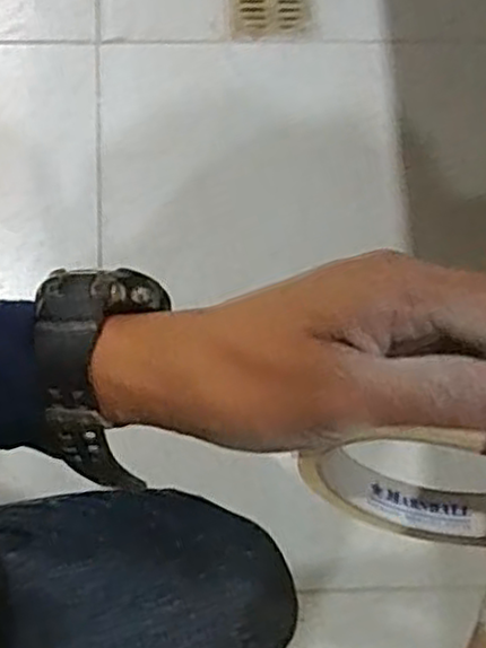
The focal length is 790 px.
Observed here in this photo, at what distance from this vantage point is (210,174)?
89.5 centimetres

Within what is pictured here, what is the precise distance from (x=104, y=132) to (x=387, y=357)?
681 mm

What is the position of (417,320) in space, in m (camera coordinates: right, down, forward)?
(0.053, -0.002, 0.255)

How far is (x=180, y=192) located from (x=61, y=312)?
2.044ft

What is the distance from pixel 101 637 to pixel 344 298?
34.1cm

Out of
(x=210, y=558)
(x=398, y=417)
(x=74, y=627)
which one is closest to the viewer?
(x=398, y=417)

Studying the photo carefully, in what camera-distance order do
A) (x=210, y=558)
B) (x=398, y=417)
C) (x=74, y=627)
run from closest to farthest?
(x=398, y=417) → (x=74, y=627) → (x=210, y=558)

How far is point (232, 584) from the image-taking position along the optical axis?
574 millimetres

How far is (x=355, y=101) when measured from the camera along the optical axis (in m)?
0.901

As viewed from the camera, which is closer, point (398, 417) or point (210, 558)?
point (398, 417)

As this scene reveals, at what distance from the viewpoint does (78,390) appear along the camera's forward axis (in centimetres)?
28.8

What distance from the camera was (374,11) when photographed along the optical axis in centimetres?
93.2

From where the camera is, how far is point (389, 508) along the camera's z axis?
0.330 meters

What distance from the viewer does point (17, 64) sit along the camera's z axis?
2.822 feet

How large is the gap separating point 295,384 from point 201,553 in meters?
0.349

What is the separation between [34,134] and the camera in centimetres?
85.4

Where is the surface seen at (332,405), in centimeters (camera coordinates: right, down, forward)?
(2.7, 2.5, 25.2)

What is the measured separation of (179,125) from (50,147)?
0.148 meters

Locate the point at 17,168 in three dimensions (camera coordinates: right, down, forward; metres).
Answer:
(-0.254, -0.175, 0.853)

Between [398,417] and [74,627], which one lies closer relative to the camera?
[398,417]

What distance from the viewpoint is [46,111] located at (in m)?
0.857

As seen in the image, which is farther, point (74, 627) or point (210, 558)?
point (210, 558)
